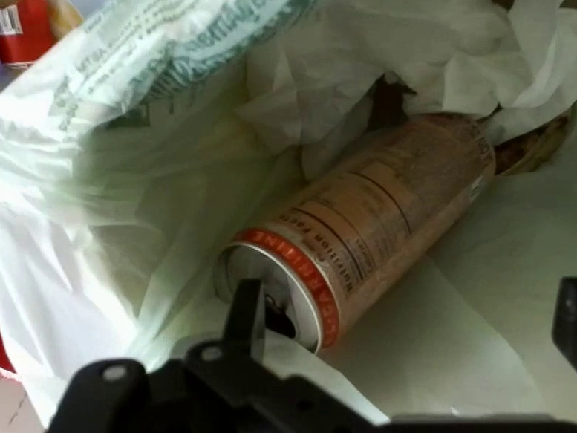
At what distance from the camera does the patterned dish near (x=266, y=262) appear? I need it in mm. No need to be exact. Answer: No patterned dish in this image
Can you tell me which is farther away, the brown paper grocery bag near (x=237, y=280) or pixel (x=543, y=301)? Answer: Not in frame
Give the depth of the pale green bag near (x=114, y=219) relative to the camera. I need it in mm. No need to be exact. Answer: 174 mm
